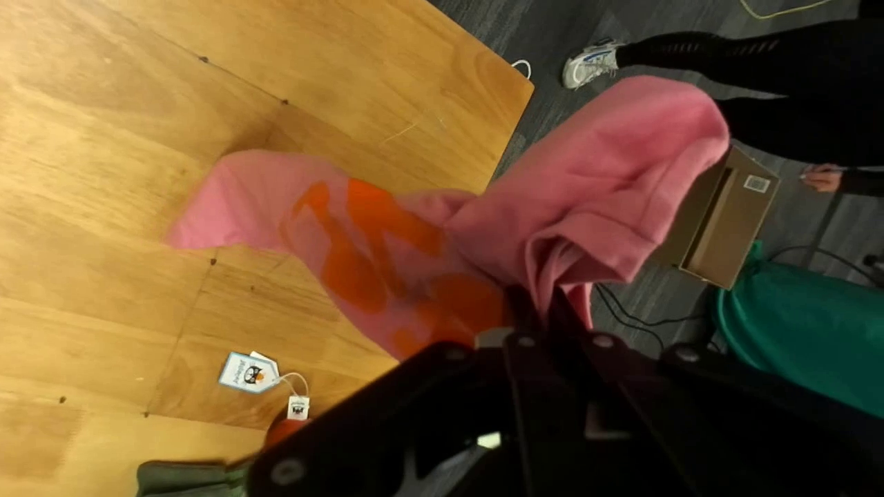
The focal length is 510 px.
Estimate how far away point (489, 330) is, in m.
0.14
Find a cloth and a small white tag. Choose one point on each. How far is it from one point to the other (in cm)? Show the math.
Cloth: pixel (416, 256), depth ≈ 18.1 cm
Small white tag: pixel (250, 375), depth ≈ 48.6 cm
Gap across the image ≈ 21.1 cm
Depth gap = 48.6 - 18.1 = 30.5 cm
Total distance = √(gap across the image² + depth gap²) = √(21.1² + 30.5²) = 37.1 cm
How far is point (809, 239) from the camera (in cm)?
247.7
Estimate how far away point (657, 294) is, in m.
2.03
